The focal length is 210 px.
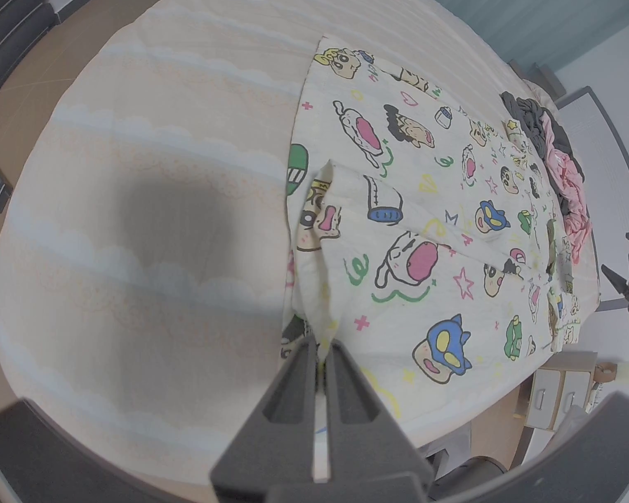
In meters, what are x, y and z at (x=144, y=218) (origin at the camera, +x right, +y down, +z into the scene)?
(-0.087, -0.015, 0.091)

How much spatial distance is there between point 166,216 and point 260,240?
5.0 cm

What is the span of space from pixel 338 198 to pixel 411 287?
65 mm

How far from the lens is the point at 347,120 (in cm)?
14.1

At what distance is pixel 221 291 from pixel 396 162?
0.492 ft

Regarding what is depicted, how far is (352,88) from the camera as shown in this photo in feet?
0.497

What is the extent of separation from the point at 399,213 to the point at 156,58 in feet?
0.696

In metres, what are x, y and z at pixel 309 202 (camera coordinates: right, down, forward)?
(-0.003, -0.027, 0.116)

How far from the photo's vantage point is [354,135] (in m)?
0.140

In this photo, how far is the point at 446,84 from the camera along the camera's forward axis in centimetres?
22.6

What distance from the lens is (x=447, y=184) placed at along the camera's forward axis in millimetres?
165

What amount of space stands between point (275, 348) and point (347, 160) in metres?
0.120

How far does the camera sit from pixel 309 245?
10.3 cm

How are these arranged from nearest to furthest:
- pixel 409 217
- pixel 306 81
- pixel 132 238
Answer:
pixel 132 238, pixel 409 217, pixel 306 81

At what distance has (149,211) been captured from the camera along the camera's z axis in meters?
0.092

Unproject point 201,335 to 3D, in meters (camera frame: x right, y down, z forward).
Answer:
(-0.053, 0.041, 0.093)

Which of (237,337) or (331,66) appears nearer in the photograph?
(237,337)

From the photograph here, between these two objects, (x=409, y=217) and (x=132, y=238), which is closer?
(x=132, y=238)

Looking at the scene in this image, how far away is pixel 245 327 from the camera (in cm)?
10.0

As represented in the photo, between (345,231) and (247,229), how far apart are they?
0.051 metres

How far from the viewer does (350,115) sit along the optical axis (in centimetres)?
14.3

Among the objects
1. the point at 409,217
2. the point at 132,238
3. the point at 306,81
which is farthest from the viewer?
the point at 306,81

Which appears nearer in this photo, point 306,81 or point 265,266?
point 265,266
